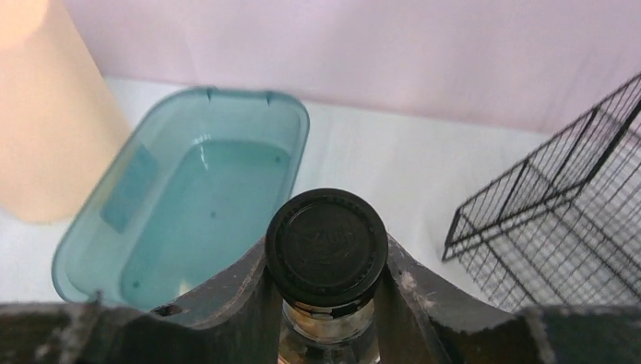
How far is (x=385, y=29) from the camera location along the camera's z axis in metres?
0.580

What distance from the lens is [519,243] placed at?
0.508m

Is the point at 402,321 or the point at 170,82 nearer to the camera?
the point at 402,321

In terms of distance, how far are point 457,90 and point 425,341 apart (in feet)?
2.045

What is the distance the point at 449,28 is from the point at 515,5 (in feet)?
0.281

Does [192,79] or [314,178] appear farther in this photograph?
[192,79]

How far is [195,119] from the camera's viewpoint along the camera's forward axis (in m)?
0.645

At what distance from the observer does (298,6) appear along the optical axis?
589 mm

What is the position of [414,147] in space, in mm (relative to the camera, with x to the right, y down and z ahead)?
(152, -55, 637)

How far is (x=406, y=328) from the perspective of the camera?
79 mm

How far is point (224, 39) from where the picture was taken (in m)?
0.671

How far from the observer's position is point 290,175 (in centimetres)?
51.1

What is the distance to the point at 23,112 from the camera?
448mm

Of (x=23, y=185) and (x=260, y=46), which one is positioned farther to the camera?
(x=260, y=46)

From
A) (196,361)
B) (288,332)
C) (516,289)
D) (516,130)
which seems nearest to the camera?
(196,361)

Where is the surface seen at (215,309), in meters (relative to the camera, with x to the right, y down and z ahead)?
(-0.020, 0.024, 0.075)

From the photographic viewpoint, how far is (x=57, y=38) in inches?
17.77

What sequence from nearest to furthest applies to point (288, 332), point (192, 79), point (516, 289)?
point (288, 332) → point (516, 289) → point (192, 79)

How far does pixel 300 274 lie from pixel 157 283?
475 millimetres

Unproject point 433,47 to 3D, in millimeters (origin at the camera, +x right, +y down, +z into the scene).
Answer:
(166, -197, 583)

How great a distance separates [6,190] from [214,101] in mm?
299

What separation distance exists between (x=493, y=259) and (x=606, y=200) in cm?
19.8

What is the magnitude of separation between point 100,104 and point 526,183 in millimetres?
604
